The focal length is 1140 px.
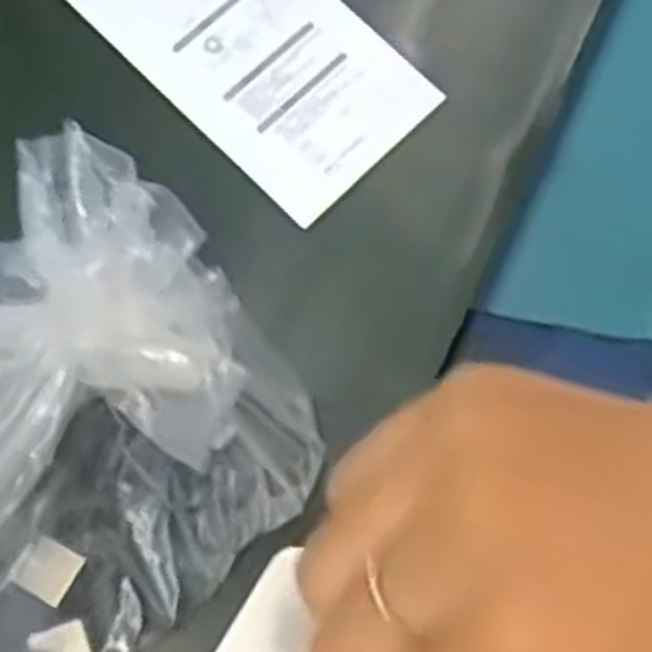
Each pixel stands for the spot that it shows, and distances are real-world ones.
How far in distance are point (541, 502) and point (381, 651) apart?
39 millimetres

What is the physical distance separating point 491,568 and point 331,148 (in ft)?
0.488

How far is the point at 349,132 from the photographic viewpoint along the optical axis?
0.301m

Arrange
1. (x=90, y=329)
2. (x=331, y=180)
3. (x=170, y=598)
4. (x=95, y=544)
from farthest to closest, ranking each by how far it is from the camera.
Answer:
(x=331, y=180) > (x=95, y=544) > (x=170, y=598) > (x=90, y=329)

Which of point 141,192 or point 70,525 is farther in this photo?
point 70,525

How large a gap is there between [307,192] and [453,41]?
6.3 centimetres

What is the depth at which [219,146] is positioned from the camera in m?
0.301

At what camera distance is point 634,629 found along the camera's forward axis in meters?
0.179

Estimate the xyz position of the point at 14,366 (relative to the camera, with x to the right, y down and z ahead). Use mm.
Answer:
(-60, 8, 218)

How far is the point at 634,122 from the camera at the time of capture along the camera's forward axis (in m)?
1.993

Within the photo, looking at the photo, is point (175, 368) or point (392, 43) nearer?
point (175, 368)

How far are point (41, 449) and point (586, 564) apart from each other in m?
0.106

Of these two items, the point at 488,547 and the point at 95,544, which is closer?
the point at 488,547

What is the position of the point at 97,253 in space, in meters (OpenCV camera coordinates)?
(-0.045, -0.014, 0.222)

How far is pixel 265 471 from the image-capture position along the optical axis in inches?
10.67

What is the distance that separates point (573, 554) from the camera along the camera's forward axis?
18.5 cm

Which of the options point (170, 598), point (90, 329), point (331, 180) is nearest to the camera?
point (90, 329)

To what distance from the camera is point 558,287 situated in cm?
222.6

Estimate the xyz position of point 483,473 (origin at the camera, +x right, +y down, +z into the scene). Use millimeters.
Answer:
(27, 25, 194)

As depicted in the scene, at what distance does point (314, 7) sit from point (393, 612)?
0.181 m

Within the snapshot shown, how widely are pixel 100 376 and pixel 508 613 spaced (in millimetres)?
92

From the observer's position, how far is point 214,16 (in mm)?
310

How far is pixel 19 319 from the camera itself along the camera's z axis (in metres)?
0.221
